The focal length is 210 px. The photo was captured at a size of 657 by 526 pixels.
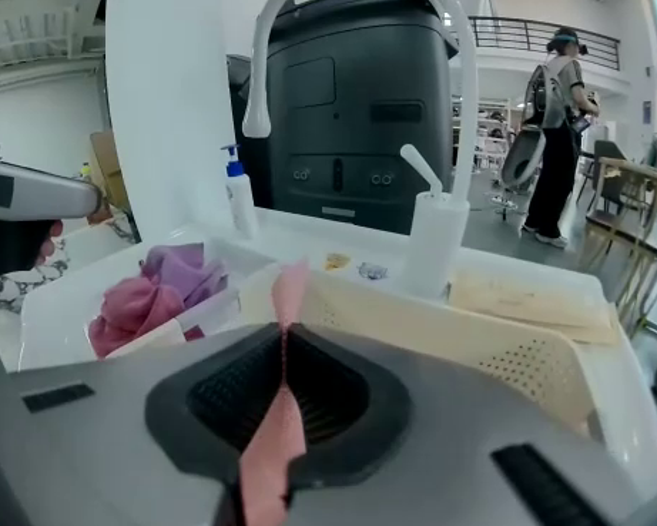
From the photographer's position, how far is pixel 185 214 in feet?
1.268

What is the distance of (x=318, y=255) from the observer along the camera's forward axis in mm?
326

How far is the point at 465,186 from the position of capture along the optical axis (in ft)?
0.608

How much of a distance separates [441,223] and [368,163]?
356 mm

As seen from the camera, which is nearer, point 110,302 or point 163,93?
point 110,302

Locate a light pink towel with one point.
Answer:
(290, 287)

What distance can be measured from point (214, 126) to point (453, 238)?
496 millimetres

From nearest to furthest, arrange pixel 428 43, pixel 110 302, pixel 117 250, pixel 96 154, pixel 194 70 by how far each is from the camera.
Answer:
pixel 110 302 → pixel 194 70 → pixel 428 43 → pixel 117 250 → pixel 96 154

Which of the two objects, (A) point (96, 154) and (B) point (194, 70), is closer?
(B) point (194, 70)

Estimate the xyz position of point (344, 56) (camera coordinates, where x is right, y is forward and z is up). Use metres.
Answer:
(0.059, 0.368, 0.476)

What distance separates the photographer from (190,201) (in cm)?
38.6

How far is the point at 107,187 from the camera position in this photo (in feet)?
2.685

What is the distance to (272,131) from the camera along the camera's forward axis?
553mm

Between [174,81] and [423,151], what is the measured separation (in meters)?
0.563

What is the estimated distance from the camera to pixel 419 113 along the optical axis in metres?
0.401

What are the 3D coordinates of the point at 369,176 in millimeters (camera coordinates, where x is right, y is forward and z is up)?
(108, 508, 212)

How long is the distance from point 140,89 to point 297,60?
1.317 feet

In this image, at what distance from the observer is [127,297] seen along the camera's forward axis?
177 millimetres
